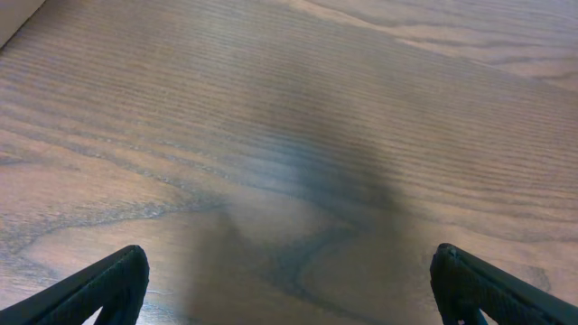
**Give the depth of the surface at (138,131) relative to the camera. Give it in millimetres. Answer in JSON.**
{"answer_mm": 183}

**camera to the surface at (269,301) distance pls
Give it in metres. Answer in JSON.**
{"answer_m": 0.158}

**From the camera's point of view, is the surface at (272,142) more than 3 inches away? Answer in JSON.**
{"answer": true}

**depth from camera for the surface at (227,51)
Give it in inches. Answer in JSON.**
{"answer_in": 8.7}

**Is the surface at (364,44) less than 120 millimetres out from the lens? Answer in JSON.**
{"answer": false}

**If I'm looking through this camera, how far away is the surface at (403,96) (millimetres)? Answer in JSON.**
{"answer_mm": 238}

